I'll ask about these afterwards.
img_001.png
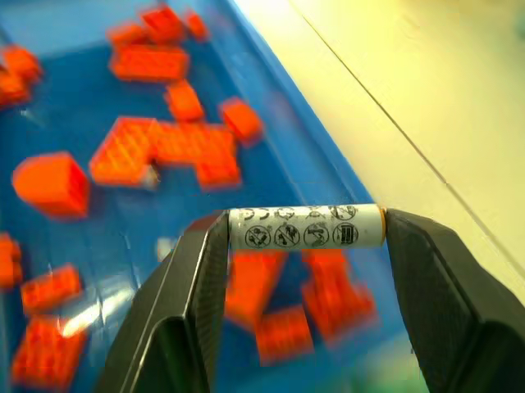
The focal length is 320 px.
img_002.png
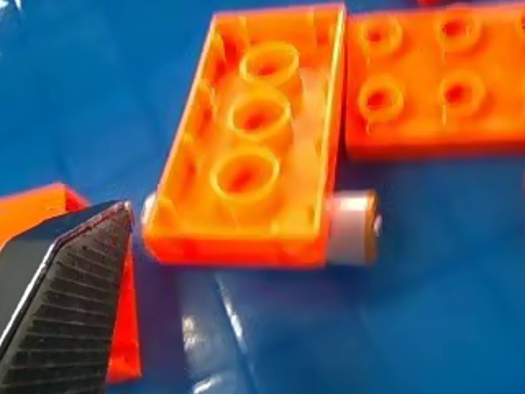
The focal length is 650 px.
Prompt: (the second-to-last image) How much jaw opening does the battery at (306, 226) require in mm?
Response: approximately 13 millimetres

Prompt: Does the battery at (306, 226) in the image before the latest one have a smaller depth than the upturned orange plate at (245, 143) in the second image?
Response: yes

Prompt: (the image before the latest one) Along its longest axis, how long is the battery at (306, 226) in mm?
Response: approximately 46 millimetres

